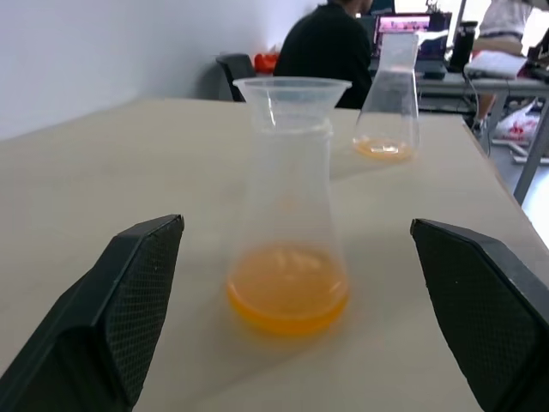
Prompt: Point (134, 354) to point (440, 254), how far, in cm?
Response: Point (134, 354) and point (440, 254) are 7.5 cm apart.

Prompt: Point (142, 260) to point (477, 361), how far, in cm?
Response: Point (142, 260) and point (477, 361) are 7.3 cm apart.

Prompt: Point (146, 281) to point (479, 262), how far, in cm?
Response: Point (146, 281) and point (479, 262) are 7.1 cm apart.

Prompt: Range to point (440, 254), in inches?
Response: Relative to the camera, point (440, 254) sits at a depth of 3.4 in.

